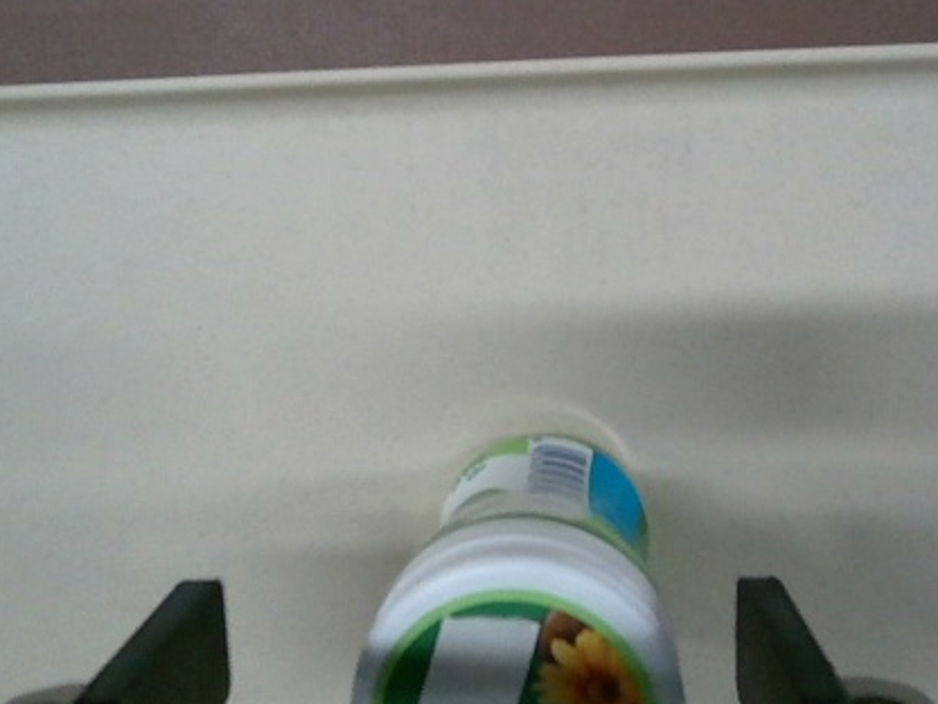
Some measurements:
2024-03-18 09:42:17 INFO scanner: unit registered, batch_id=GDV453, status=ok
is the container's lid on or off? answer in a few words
it's on

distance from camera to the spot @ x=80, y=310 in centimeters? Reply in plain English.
In this image, the depth of the spot @ x=80, y=310 is roughly 22cm.

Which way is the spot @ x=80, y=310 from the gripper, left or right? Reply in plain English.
Measured against the claw, the spot @ x=80, y=310 lies left.

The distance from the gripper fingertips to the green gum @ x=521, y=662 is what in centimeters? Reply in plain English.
From the end effector fingertips to the green gum @ x=521, y=662 it is 2cm.

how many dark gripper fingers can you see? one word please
two

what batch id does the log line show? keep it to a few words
GDV453

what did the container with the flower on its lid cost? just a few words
can't tell from the photo

